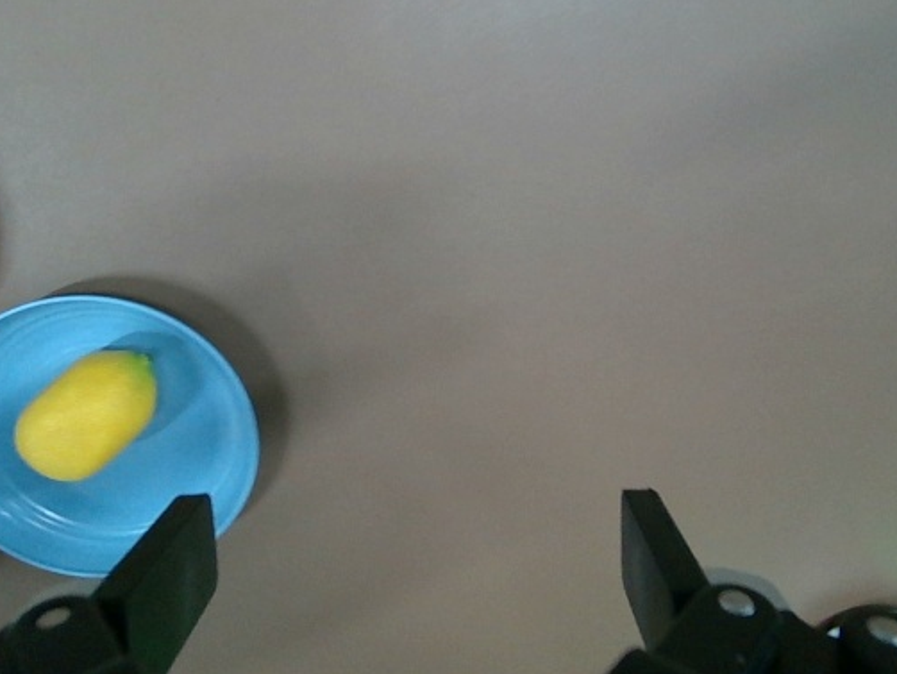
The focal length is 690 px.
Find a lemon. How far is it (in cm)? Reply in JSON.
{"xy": [86, 417], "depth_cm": 38.5}
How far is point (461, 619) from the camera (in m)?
0.517
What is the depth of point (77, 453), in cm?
38.7
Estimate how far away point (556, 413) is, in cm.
47.6
